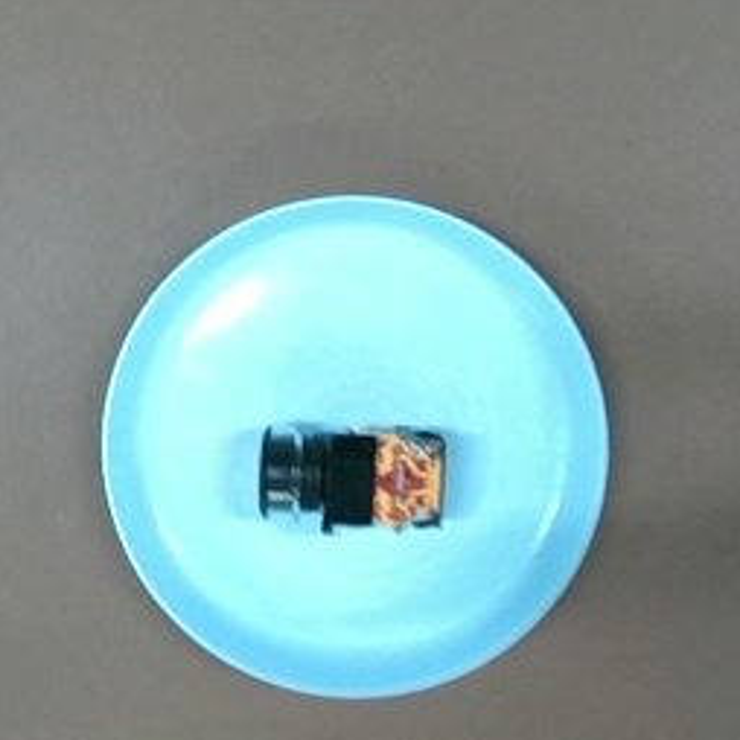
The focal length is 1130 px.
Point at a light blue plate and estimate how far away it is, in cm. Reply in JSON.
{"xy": [342, 310], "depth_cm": 42.0}
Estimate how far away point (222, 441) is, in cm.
42.8
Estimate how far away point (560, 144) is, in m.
0.42
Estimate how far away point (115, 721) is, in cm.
44.9
